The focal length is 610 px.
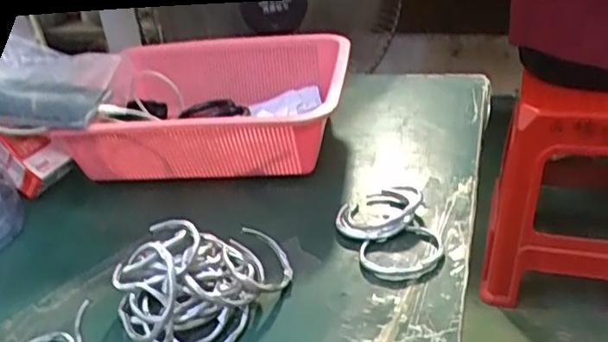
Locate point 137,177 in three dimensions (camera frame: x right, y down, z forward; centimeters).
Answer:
(-16.4, 0.6, 60.3)

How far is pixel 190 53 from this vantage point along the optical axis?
0.686m

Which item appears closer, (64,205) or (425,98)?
(64,205)

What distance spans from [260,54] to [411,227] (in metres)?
0.286

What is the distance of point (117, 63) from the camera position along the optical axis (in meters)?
0.601

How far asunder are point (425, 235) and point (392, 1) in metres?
0.374

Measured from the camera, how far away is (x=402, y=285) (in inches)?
17.74

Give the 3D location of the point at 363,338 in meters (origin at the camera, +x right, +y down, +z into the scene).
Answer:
(0.040, 0.113, 0.411)

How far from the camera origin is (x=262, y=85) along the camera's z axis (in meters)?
0.700

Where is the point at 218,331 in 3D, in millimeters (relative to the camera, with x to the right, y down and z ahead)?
(-60, 111, 423)

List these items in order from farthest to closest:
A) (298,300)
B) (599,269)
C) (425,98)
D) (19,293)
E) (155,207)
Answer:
1. (599,269)
2. (425,98)
3. (155,207)
4. (19,293)
5. (298,300)

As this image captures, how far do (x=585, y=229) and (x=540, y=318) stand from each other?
1.367 feet

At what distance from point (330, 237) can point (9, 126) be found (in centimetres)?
31.0

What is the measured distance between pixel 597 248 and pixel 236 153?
97.1 centimetres

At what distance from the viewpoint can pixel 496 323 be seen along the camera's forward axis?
52.09 inches

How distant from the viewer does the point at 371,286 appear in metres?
0.452

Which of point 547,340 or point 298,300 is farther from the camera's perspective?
point 547,340

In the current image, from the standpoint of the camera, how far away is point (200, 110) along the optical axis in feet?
2.238

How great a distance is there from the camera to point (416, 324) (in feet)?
1.365

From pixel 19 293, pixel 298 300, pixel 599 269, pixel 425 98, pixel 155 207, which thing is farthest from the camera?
pixel 599 269

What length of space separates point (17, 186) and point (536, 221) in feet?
4.593

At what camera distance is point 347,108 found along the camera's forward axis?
686mm

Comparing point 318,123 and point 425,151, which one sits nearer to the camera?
point 318,123
